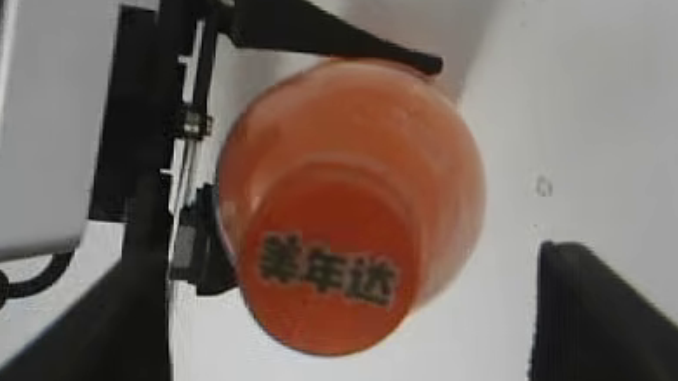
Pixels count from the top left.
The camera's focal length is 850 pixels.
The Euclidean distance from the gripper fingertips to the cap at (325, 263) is 0.8 cm.
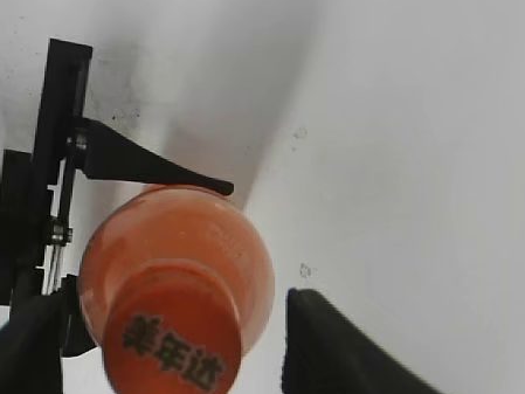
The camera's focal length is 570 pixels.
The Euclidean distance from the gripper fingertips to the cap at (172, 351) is 1.4 cm.
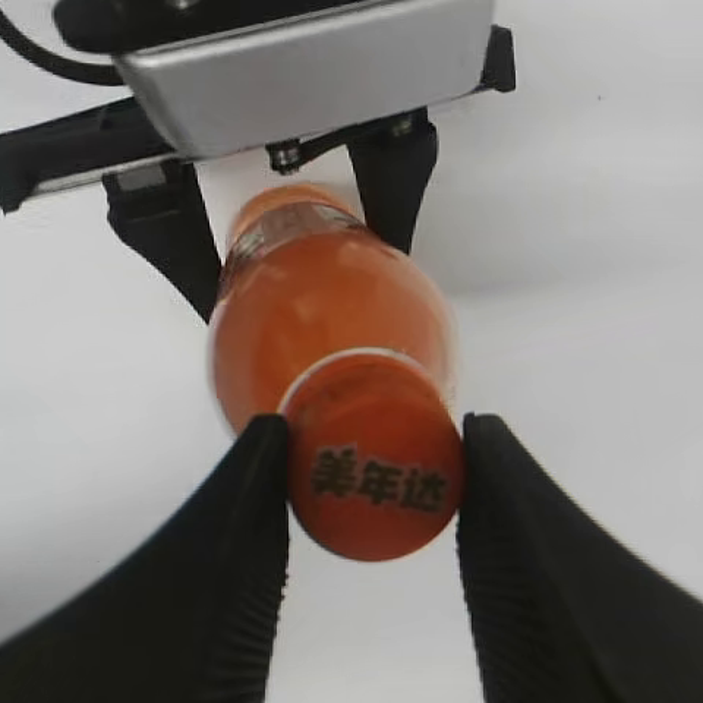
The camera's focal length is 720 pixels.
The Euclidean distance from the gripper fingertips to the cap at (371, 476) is 1.5 cm.
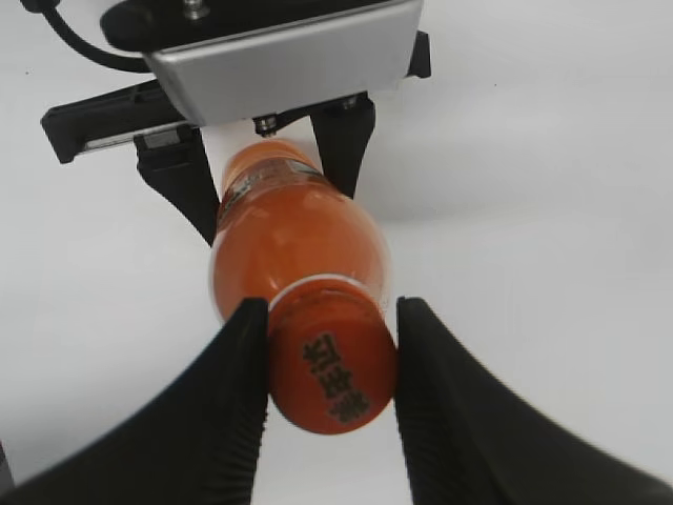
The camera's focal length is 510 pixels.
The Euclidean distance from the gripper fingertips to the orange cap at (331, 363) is 1.6 cm.
